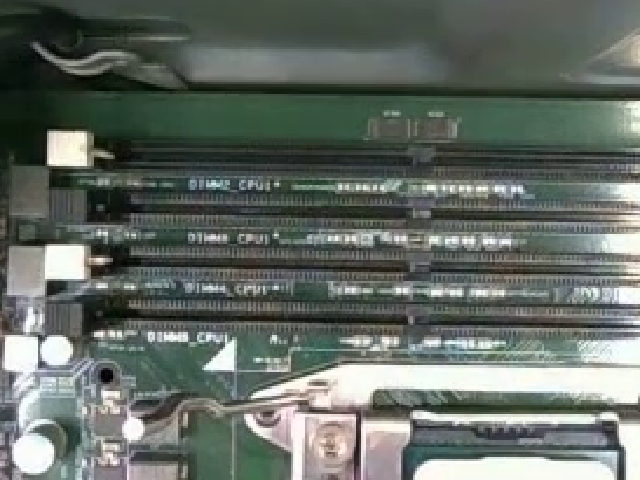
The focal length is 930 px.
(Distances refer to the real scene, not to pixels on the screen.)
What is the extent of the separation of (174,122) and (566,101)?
0.251 feet

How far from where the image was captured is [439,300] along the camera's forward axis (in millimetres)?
182

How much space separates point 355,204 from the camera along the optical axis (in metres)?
0.18

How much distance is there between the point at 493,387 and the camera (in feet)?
0.60

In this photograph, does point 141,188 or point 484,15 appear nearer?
point 484,15

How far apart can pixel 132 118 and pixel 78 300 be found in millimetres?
38

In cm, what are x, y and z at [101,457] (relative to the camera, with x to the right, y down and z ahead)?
(-4.3, 4.3, 18.3)

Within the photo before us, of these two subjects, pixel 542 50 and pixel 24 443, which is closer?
pixel 542 50

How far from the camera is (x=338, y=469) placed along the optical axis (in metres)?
0.18

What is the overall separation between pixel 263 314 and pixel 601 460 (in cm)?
7.0

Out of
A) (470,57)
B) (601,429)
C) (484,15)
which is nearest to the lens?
(484,15)

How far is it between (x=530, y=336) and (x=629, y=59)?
57mm

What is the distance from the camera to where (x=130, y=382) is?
0.600 feet

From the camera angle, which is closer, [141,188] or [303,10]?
[303,10]

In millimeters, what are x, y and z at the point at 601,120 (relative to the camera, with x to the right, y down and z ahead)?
(55, -23, 182)

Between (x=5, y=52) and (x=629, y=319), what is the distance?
0.415 ft

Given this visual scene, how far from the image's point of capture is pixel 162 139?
0.598ft

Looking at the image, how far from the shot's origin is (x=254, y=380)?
18.3cm

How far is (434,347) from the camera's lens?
0.600 feet

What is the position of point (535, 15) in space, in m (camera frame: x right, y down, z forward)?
(0.030, -0.032, 0.131)

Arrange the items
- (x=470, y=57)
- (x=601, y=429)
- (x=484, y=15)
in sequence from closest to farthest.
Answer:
(x=484, y=15), (x=470, y=57), (x=601, y=429)

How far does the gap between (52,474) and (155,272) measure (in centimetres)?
4.5

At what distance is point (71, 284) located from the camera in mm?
174
